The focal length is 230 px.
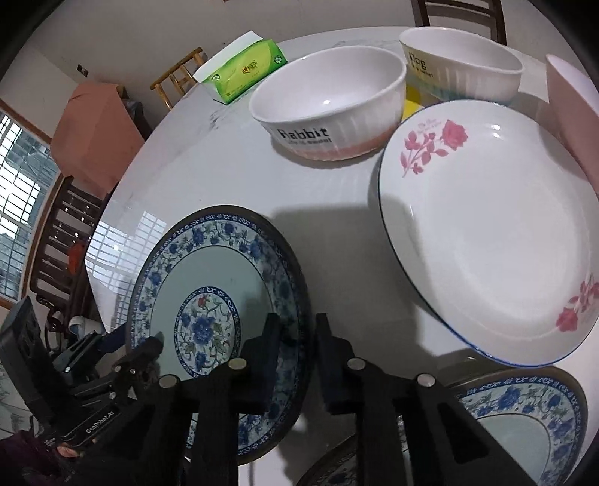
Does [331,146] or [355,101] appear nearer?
[331,146]

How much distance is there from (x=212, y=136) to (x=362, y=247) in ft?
0.86

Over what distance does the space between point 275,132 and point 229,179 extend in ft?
0.32

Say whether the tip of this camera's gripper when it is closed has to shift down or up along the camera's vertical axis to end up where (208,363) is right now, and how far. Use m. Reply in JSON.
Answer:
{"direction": "down", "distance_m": 0.038}

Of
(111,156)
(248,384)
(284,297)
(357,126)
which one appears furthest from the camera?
(111,156)

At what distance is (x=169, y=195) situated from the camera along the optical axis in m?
0.26

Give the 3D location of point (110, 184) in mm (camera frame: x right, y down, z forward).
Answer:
(-1704, -687, 1519)

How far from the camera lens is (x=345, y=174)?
6.03 inches

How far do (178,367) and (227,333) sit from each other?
0.06 meters

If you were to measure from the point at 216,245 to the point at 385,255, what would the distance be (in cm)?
12.0

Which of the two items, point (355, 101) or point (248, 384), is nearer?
point (248, 384)

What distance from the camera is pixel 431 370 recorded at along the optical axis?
0.09 meters

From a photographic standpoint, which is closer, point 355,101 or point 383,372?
point 383,372

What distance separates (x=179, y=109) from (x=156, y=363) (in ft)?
1.88

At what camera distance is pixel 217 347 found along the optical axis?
14.5 centimetres

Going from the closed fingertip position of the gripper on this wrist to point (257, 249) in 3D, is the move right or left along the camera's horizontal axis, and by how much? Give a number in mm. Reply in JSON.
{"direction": "left", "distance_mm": 25}

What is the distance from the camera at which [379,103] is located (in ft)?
0.29

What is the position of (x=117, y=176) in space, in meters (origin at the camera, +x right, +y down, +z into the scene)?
(-1.636, -0.754, 1.539)

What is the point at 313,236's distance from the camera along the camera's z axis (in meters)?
0.15

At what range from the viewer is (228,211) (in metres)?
0.16

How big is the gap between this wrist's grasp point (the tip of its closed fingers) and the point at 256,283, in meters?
0.04

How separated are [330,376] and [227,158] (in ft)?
0.75

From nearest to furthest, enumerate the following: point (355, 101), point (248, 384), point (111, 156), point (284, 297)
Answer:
point (248, 384)
point (284, 297)
point (355, 101)
point (111, 156)

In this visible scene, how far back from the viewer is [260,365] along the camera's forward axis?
0.08 meters

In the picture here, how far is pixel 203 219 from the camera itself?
0.17 meters

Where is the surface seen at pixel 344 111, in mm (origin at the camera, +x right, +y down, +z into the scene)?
(24, -72, 94)

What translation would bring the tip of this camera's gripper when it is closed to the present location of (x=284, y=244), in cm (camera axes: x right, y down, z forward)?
(-0.7, -4.4, 0.0)
